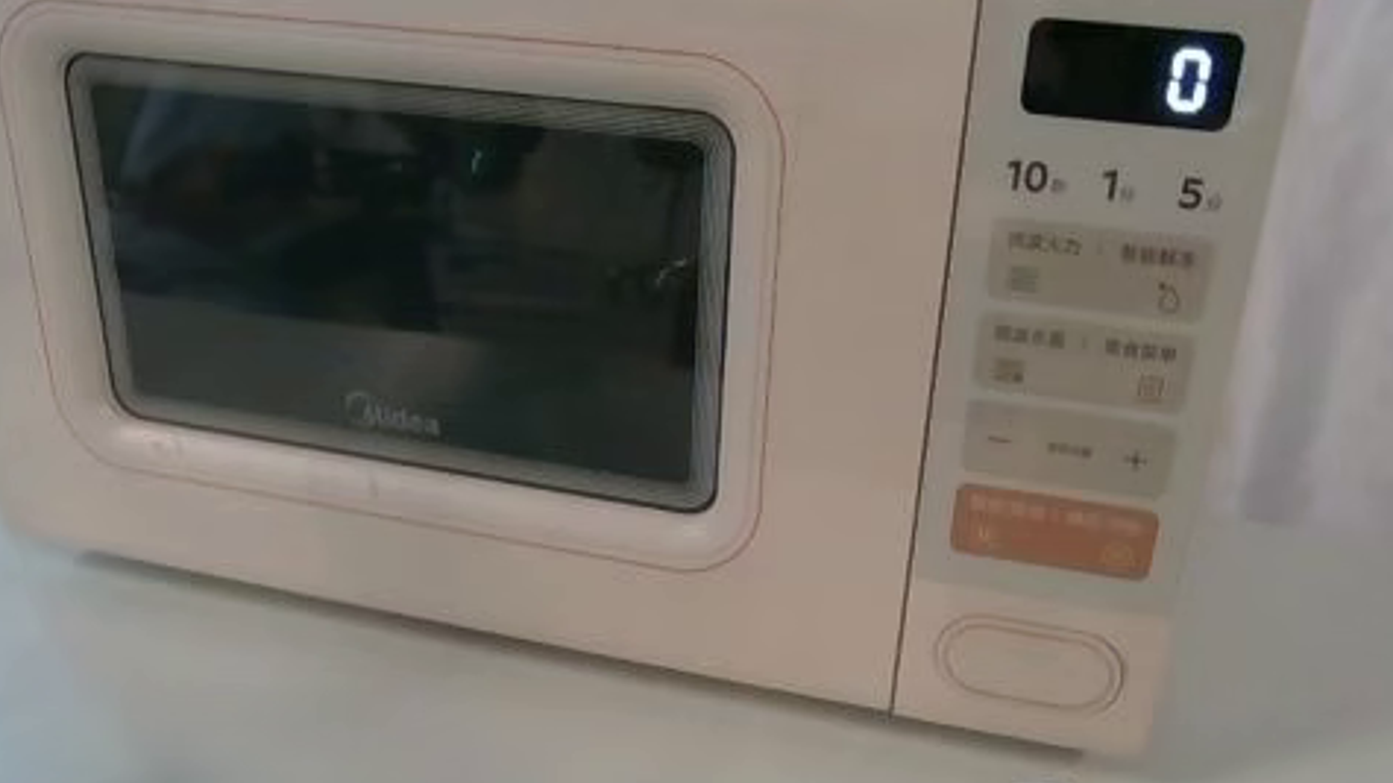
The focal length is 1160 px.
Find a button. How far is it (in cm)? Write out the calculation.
Pixel: (1030, 661)
Opposite edges: (935, 650), (1121, 677)
Size in the image = √((1121 − 935)² + (677 − 650)²) = 188 px
Real size ≈ 5.7 cm
Depth = focal length × real size / size in the image = 1160 × 5.7 / 188 = 35.2 cm
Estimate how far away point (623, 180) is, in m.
0.336
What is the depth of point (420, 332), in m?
0.370
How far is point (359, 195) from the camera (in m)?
0.355
